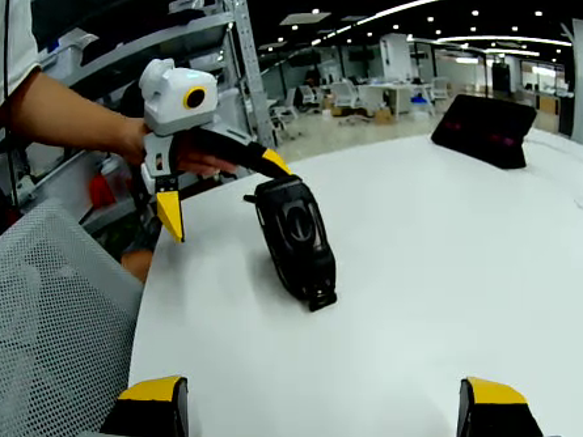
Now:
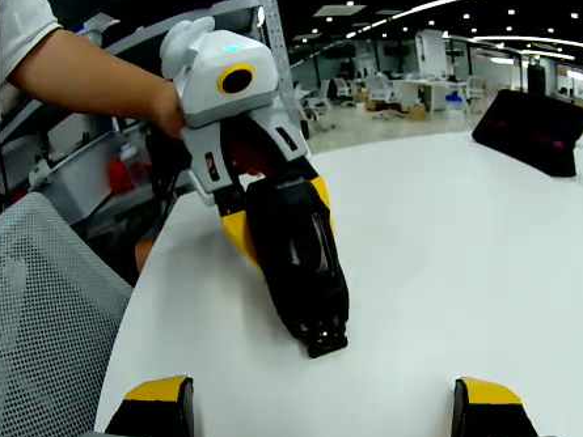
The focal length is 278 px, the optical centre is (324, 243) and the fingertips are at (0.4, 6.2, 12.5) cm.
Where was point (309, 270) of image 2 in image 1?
[308, 244]
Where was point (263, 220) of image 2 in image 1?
[272, 212]
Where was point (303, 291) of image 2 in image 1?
[305, 261]
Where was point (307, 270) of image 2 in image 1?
[306, 245]
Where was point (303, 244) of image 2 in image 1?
[305, 224]
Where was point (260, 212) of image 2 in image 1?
[268, 207]
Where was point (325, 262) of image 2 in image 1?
[318, 239]
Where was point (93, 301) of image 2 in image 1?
[108, 298]
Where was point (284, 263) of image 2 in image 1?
[290, 242]
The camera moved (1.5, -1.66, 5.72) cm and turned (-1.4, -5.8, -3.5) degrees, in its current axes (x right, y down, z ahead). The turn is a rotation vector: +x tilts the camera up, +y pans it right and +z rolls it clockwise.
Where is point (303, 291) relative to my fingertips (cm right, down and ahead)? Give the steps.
Same point in image 1: (305, 261)
Lens distortion: small
Without the rotation = (305, 261) rotated by (1.4, 5.8, 3.5) degrees = (332, 254)
Disparity in y = 254 - 291 = -37 px
Pixels from centre = 254 - 243 = 11 px
Depth = (focal length · move down - pixels from centre · move ahead) / disparity = (278 · (-1.66) - 11 · 5.72) / (-37) = (-461.48 - 62.92) / (-37) = -524.4 / (-37) = 14.2 cm
Right of the camera = (x - centre x) · depth / focal length = (303 - 324) · 14.2 / 278 = -1.1 cm
Down from the camera = (y - centre y) · depth / focal length = (291 - 243) · 14.2 / 278 = 2.5 cm
Offset = (right, down, depth) - fingertips = (-1.1, 2.5, 14.2) - (0.4, 6.2, 12.5) = (-1.5, -3.7, 1.7) cm
If I closed now, would that point be between the fingertips? no
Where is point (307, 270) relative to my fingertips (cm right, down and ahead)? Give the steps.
Same point in image 1: (306, 245)
Lens distortion: small
Without the rotation = (306, 245) rotated by (1.4, 5.8, 3.5) degrees = (334, 238)
Disparity in y = 238 - 270 = -32 px
Pixels from centre = 238 - 243 = -5 px
Depth = (focal length · move down - pixels from centre · move ahead) / disparity = (278 · (-1.66) - (-5) · 5.72) / (-32) = (-461.48 - (-28.6)) / (-32) = -432.88 / (-32) = 13.5 cm
Right of the camera = (x - centre x) · depth / focal length = (307 - 324) · 13.5 / 278 = -0.8 cm
Down from the camera = (y - centre y) · depth / focal length = (270 - 243) · 13.5 / 278 = 1.3 cm
Offset = (right, down, depth) - fingertips = (-0.8, 1.3, 13.5) - (0.4, 6.2, 12.5) = (-1.2, -4.9, 1.0) cm
If I closed now, would that point be between the fingertips? no
